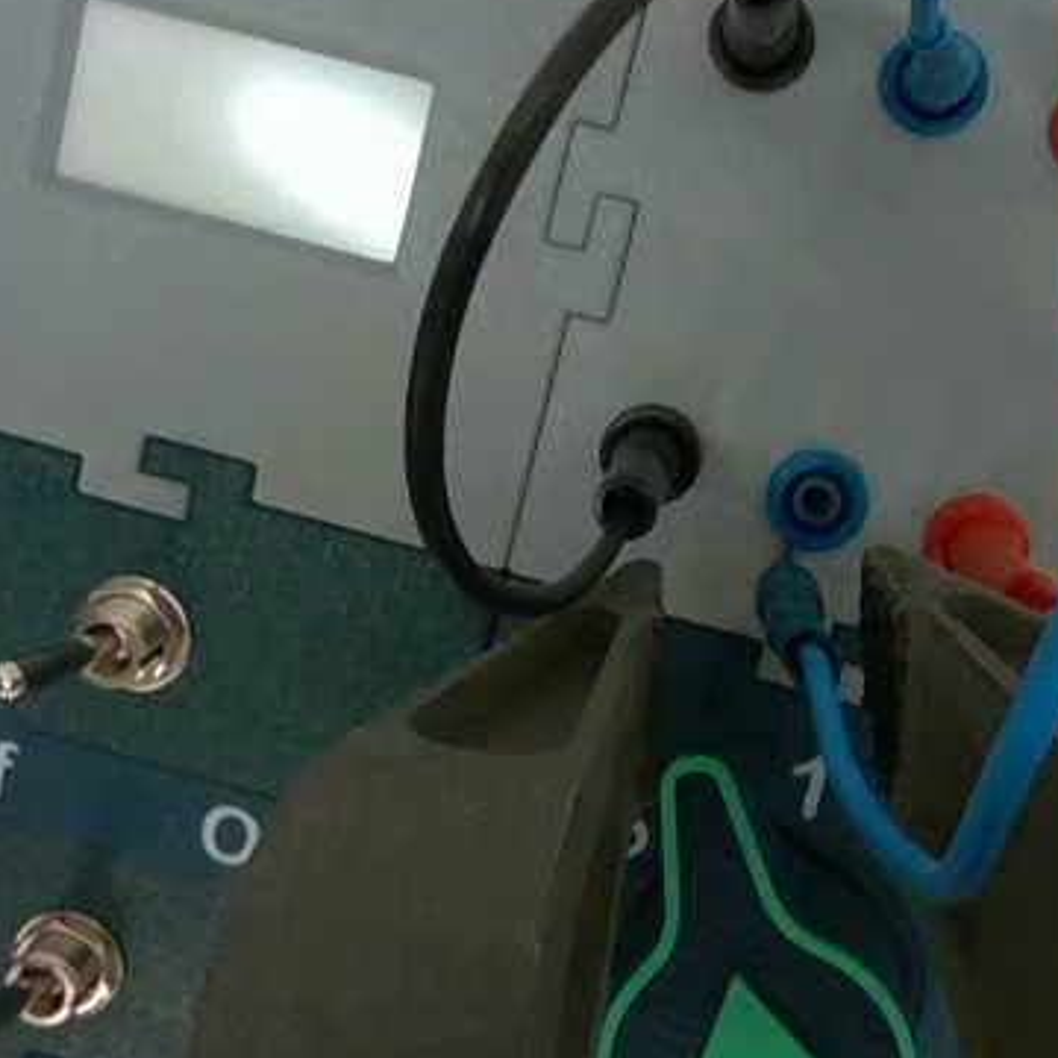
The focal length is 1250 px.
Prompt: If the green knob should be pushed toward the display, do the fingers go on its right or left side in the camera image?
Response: right

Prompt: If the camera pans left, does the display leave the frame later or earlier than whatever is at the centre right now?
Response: later

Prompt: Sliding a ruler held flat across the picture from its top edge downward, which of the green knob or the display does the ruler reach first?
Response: the display

